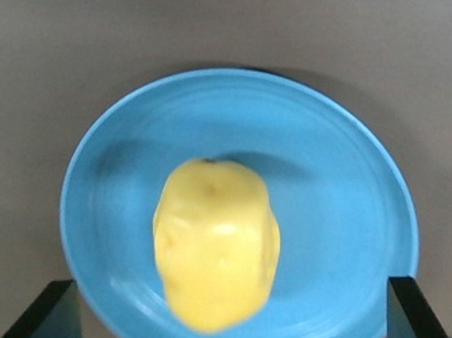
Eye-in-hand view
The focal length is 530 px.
Q: Tell me the along-axis distance from the gripper's tips to the light-blue plate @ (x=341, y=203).
A: 122 millimetres
Q: Relative to where the hand is now, is the light-blue plate left or right?
A: Right
